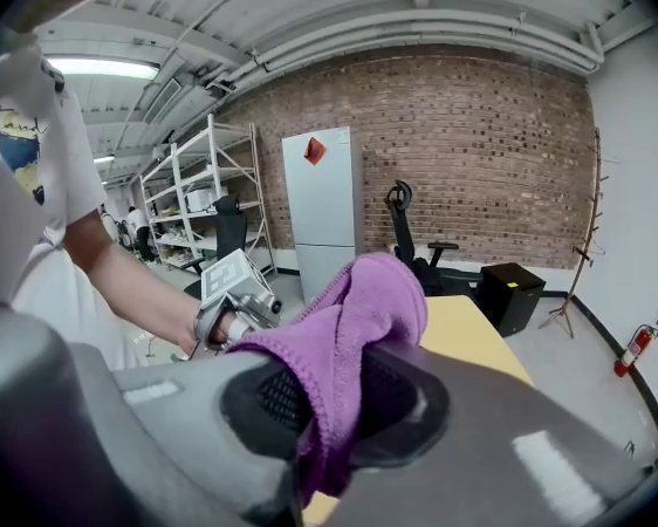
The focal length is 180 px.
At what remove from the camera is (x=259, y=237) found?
1.980 metres

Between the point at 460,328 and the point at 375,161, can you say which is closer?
the point at 460,328

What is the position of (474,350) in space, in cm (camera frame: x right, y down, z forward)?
(37.4, 23.3, 35.6)

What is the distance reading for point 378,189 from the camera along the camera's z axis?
58.56 inches

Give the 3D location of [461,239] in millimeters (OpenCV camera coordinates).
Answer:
(1212, -209, 1375)

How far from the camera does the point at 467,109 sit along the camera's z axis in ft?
3.011

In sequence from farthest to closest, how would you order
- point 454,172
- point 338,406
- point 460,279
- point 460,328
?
point 454,172 > point 460,279 > point 460,328 > point 338,406

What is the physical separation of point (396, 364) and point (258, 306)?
0.533 feet

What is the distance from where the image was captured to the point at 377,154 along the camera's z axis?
1.360 meters

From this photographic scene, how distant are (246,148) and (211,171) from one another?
585 millimetres

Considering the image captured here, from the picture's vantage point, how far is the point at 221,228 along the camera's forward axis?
133.1 centimetres

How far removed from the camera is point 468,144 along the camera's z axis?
1046 mm

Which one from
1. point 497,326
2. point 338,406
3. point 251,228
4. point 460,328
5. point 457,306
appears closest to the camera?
point 338,406

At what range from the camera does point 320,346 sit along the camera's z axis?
9.2 centimetres

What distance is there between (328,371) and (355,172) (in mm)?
1241

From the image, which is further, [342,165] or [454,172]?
[454,172]

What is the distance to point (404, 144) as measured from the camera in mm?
1250

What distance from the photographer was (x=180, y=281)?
2.231 metres

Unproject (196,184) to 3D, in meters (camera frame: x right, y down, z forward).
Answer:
(-1.661, -0.956, 1.804)

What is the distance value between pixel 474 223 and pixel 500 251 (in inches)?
15.57

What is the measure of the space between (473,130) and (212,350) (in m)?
1.944

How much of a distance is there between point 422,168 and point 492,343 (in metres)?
1.435

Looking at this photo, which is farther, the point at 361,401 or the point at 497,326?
the point at 497,326
